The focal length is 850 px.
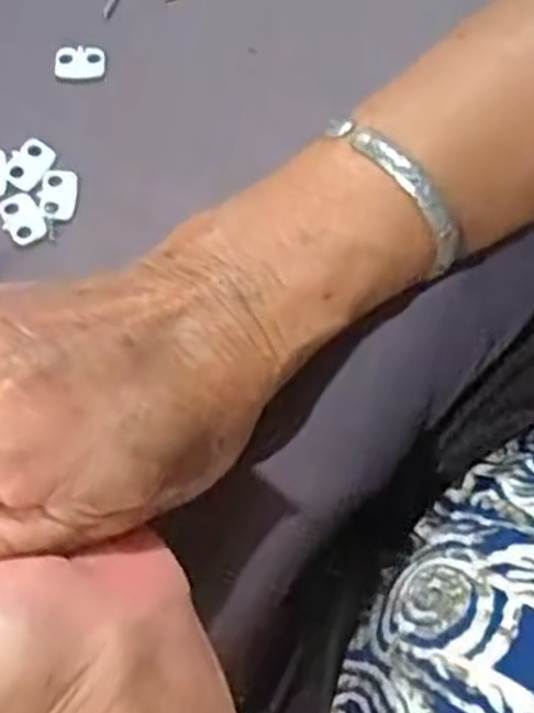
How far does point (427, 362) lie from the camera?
0.346m

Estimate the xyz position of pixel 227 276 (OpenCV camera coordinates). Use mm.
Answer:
(-11, -22, 230)

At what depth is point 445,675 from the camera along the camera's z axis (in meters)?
0.272

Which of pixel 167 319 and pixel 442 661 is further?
pixel 442 661

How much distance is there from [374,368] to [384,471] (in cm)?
4.4

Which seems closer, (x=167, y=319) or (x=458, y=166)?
(x=167, y=319)

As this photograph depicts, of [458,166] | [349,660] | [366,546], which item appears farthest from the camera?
[366,546]

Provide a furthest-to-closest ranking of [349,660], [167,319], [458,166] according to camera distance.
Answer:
1. [349,660]
2. [458,166]
3. [167,319]

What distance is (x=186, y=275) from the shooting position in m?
0.230

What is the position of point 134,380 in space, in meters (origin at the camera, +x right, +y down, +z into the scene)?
(-0.032, 0.006, 0.203)

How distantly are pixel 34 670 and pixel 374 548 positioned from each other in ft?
0.713

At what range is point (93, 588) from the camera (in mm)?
194

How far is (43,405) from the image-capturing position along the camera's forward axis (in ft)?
0.614

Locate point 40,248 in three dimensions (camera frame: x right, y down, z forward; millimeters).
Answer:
(-77, -37, 284)

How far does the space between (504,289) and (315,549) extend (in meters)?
0.133

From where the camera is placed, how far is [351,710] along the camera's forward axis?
0.308 meters

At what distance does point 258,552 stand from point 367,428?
6.9 cm

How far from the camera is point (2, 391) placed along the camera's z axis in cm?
18.5

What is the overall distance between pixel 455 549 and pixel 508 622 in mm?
37

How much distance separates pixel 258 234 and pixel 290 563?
17.9 cm

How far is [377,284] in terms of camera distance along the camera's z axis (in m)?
0.238

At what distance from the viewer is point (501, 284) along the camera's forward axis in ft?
1.062

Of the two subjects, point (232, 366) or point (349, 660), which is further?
point (349, 660)
